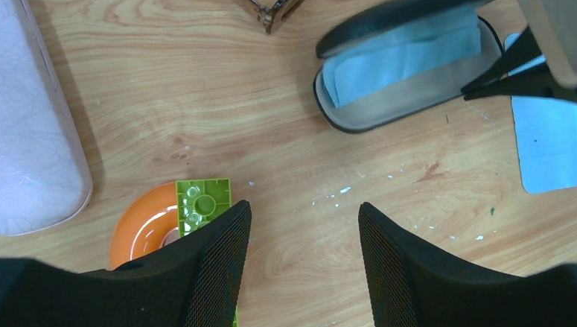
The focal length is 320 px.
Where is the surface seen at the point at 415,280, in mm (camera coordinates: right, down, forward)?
(29, 27, 72)

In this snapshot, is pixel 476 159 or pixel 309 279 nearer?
pixel 309 279

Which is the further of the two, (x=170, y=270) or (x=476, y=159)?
(x=476, y=159)

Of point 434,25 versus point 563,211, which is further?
point 563,211

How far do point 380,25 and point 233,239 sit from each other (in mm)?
130

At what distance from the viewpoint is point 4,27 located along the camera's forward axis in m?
0.18

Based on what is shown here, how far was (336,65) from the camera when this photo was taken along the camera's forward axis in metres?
0.22

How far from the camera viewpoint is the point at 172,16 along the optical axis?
0.749 feet

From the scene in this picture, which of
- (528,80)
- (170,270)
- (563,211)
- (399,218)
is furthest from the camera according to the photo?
(563,211)

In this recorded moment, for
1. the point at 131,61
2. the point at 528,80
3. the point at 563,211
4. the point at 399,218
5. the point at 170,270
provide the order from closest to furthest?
the point at 170,270, the point at 528,80, the point at 131,61, the point at 399,218, the point at 563,211

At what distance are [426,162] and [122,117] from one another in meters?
0.23

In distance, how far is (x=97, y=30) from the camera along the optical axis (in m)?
0.22

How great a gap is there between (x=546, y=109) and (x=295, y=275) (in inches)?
10.35

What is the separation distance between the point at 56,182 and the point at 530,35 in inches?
10.78

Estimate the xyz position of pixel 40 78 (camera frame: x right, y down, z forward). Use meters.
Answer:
(-0.139, -0.048, 0.187)

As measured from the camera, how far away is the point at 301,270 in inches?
9.27

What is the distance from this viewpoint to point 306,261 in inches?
9.30

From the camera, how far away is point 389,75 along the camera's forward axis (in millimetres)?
232

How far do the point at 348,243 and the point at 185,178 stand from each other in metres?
0.13

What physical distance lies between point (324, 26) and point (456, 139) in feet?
0.46

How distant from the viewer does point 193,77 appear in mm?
229

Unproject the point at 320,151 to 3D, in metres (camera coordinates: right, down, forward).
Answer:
(0.024, -0.009, 0.241)

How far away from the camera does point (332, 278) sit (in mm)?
239
